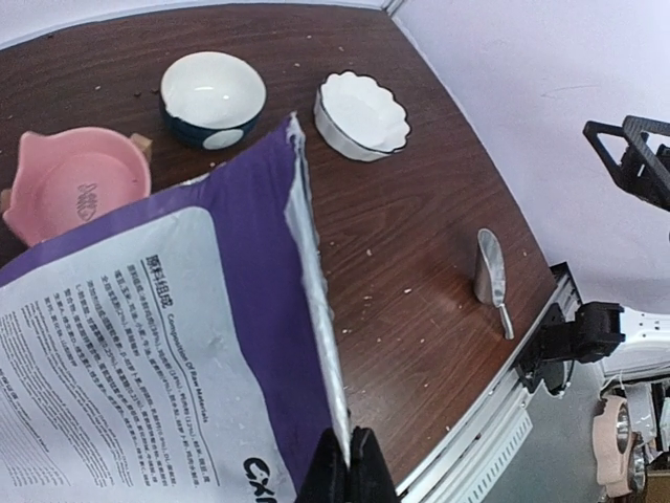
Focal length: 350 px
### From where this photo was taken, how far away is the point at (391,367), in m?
roughly 0.386 m

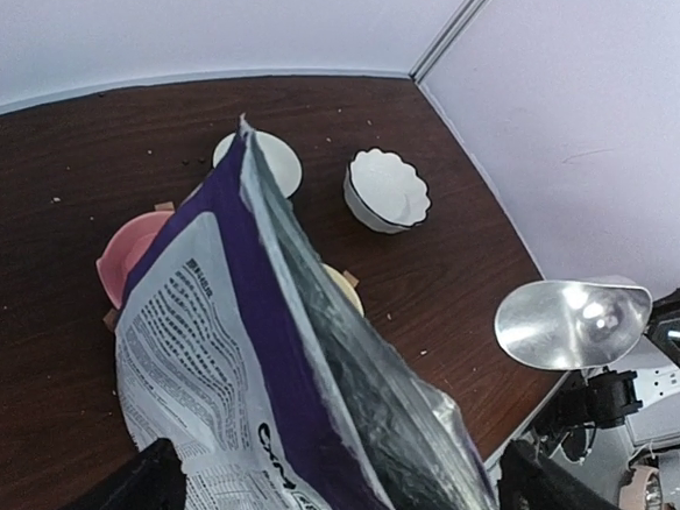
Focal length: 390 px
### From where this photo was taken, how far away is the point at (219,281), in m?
roughly 0.144 m

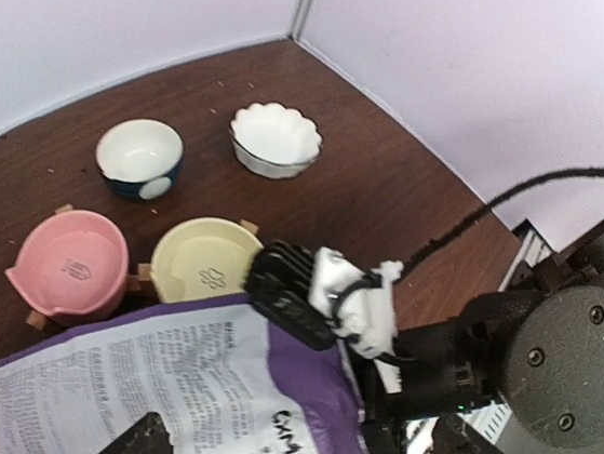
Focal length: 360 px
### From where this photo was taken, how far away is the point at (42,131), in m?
roughly 0.468 m

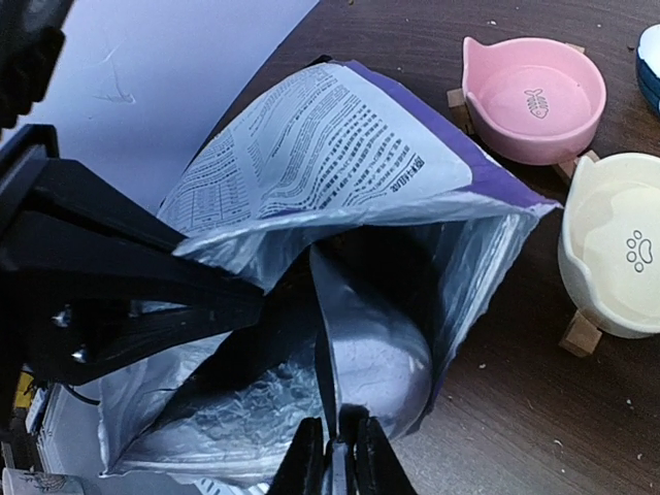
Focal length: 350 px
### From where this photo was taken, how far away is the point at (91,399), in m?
roughly 0.449 m

